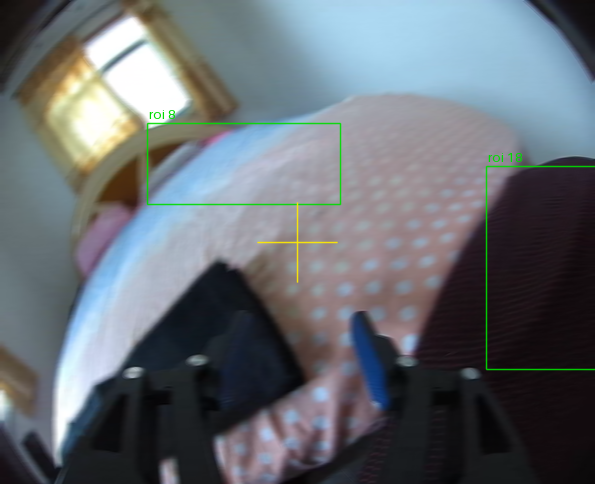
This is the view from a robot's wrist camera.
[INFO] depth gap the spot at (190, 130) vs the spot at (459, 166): 131.3 centimetres
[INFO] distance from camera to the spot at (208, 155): 99.0 centimetres
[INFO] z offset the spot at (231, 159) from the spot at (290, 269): 45.0 centimetres
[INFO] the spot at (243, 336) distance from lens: 9.9 centimetres
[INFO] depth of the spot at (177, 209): 57.4 centimetres
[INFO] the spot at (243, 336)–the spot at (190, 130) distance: 193.9 centimetres
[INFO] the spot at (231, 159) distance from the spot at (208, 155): 47.4 centimetres
